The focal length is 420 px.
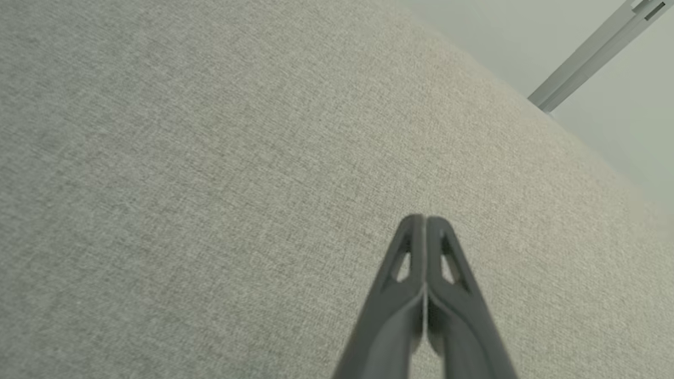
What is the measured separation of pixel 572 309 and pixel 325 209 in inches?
6.57

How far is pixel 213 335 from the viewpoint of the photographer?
156 millimetres

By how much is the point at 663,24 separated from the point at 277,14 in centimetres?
65.2

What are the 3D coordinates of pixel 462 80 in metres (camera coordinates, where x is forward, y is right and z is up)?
(0.348, 0.107, 0.094)

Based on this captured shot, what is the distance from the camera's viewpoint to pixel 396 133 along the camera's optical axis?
25.6 centimetres

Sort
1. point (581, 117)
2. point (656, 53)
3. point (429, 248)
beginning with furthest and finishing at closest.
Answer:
point (581, 117) > point (656, 53) > point (429, 248)

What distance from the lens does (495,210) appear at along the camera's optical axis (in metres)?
0.26

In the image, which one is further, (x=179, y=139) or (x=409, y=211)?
(x=409, y=211)

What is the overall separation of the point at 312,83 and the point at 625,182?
14.45 inches

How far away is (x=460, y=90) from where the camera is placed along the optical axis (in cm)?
33.2

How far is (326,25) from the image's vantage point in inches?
11.55

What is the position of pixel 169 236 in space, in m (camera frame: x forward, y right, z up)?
(0.168, -0.062, -0.018)

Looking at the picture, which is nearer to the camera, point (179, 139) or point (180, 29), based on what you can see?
point (179, 139)

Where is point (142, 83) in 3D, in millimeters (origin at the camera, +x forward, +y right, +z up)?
(202, -85, 47)

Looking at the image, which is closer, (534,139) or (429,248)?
(429,248)

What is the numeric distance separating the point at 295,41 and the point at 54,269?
17.9 centimetres

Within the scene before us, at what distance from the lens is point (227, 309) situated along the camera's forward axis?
6.37 inches

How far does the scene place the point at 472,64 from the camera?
1.276 ft

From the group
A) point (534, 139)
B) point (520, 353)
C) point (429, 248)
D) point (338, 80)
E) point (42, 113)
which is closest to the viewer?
point (429, 248)

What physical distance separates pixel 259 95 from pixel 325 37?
84mm

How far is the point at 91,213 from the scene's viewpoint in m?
0.16

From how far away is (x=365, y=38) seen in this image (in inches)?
12.13

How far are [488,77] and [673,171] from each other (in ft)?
2.06
